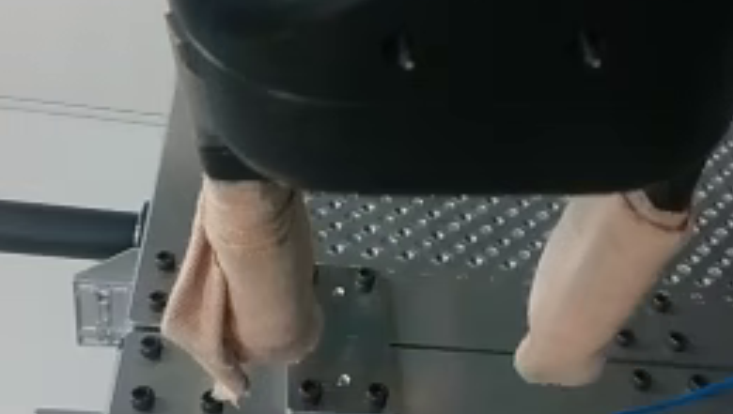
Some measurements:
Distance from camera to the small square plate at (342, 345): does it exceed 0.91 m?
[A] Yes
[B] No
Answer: B
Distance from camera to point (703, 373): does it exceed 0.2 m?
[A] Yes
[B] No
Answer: A
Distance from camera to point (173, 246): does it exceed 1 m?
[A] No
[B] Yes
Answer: A
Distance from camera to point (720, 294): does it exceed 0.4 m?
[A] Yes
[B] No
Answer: A
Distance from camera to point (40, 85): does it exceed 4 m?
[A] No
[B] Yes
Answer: A
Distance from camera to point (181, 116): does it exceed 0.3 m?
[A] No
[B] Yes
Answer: B
